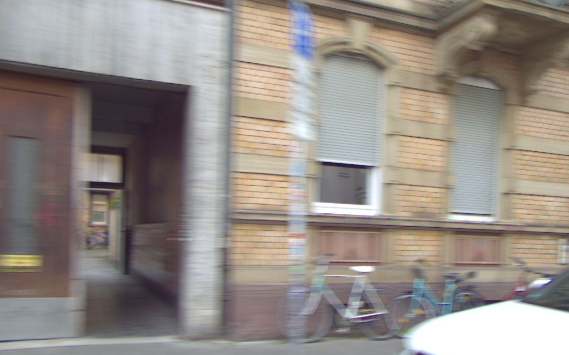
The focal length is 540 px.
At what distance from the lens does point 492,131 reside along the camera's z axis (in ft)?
28.3

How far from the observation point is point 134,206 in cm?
1465

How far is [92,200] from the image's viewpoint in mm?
38516

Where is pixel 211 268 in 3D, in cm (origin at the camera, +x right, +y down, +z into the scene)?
(-91, 109, 663)

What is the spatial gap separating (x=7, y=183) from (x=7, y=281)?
107 centimetres

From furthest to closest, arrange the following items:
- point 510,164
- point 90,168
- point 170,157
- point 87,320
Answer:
point 90,168, point 170,157, point 510,164, point 87,320

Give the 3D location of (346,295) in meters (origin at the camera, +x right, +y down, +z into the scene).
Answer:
(0.84, 1.52, 7.12)

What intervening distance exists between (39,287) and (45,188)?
1114mm

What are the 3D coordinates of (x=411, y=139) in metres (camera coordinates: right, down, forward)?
(1.85, -0.52, 7.87)

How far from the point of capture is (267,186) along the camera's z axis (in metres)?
7.09

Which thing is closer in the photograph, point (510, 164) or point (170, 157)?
point (510, 164)

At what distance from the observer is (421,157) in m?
7.92

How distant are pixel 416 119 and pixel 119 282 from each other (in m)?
8.05

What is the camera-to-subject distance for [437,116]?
8.08m

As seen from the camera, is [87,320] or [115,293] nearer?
[87,320]

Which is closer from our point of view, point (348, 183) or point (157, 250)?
point (157, 250)

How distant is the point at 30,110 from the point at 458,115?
602 centimetres

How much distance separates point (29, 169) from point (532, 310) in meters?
5.50

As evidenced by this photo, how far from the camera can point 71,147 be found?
21.3 feet

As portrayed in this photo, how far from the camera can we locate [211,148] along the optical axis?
6.73m

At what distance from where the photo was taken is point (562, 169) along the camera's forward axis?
29.3 ft

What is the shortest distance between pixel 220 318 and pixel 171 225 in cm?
193

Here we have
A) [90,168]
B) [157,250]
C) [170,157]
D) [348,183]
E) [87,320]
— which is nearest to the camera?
[87,320]
